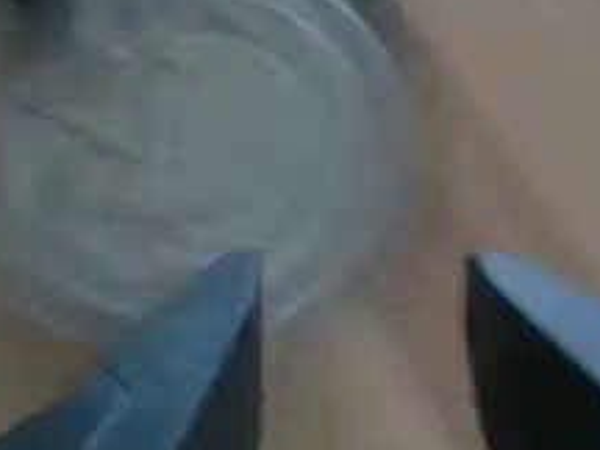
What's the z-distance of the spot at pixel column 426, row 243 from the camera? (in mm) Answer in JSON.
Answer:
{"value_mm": 203}
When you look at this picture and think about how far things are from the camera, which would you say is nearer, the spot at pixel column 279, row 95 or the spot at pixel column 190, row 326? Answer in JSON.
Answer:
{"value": "spot at pixel column 190, row 326"}
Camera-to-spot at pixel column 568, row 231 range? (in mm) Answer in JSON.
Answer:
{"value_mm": 212}
